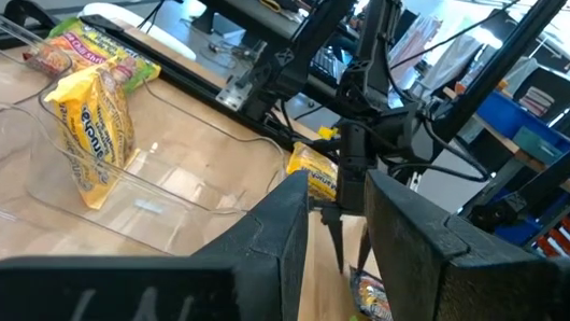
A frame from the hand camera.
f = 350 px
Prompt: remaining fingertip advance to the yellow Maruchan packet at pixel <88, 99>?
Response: 24.7 centimeters

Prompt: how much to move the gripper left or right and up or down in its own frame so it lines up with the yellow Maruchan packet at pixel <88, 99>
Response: left by 23.6 centimeters, down by 3.6 centimeters

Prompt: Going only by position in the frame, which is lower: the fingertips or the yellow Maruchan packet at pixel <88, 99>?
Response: the fingertips

